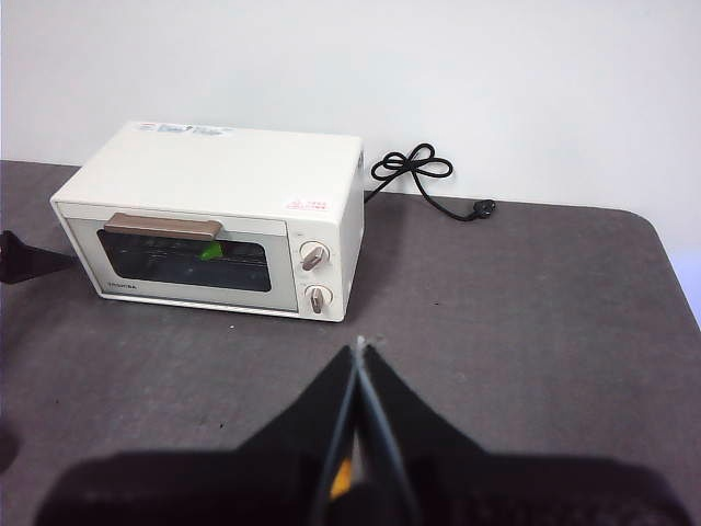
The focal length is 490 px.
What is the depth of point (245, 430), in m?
0.59
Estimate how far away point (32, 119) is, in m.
0.98
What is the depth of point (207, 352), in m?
0.68
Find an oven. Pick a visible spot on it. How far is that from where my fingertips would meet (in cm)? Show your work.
Where the fingertips would meet: pixel (363, 379), depth ≈ 12.3 cm
Oven: pixel (220, 164), depth ≈ 65.5 cm
Forward = object depth - fingertip depth = 65.5 - 12.3 = 53.2 cm
Right of the fingertips ≈ -18.5 cm
Down from the fingertips ≈ -15.8 cm
Total distance = √(forward² + right² + down²) = √(53.2² + (-18.5)² + (-15.8)²) = 58.5 cm
